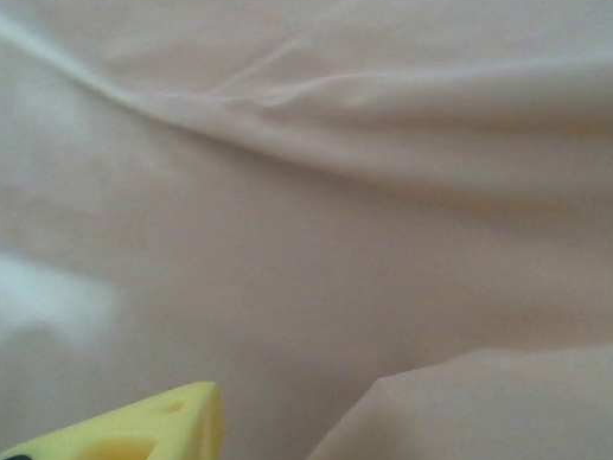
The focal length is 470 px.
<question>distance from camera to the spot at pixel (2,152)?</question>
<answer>Approximately 6.8in</answer>
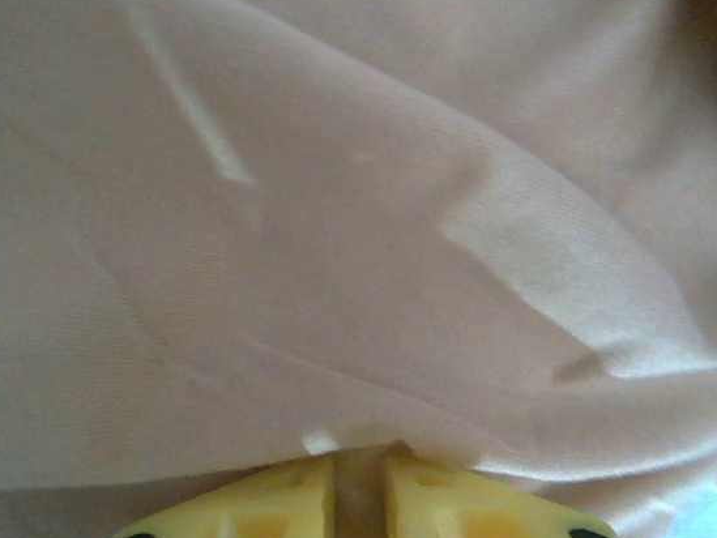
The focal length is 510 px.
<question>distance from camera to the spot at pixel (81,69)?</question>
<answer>Approximately 2.6in</answer>
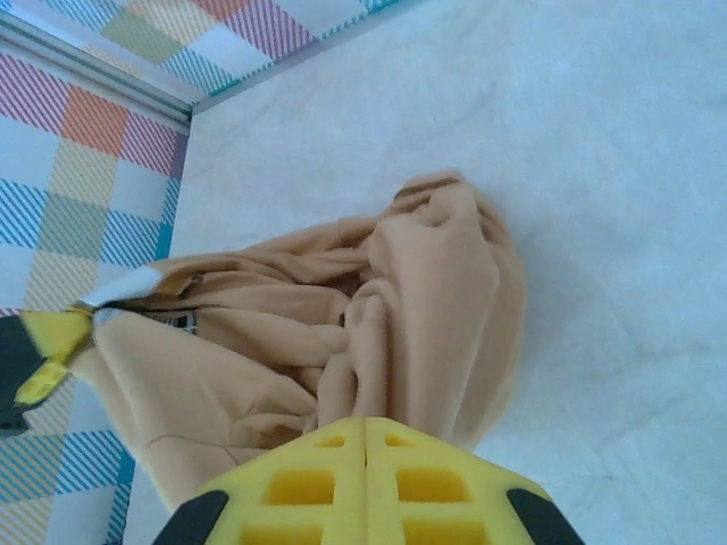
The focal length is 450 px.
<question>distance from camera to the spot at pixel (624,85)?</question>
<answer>Approximately 12.5in</answer>
